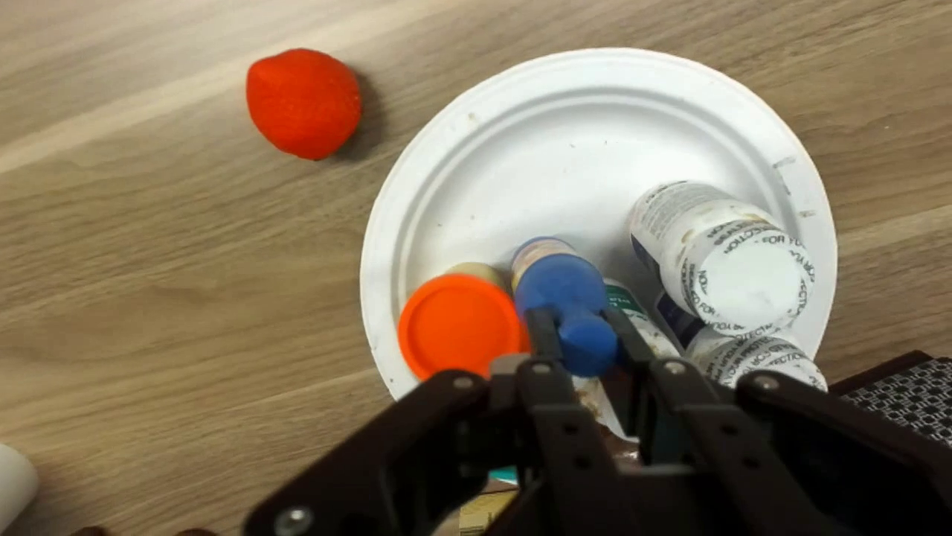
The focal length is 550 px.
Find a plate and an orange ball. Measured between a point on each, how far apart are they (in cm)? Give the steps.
Plate: at (587, 141), depth ≈ 25.0 cm
Orange ball: at (304, 105), depth ≈ 21.0 cm
Offset across the image ≈ 11.7 cm
Depth offset = 25.0 - 21.0 = 4.0 cm
Total distance = √(offset across the image² + depth offset²) = √(11.7² + 4.0²) = 12.4 cm
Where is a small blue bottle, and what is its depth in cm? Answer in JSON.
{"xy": [561, 286], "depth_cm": 18.1}
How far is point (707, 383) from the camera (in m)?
0.12
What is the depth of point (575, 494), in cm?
8.0
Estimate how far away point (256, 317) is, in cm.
28.5
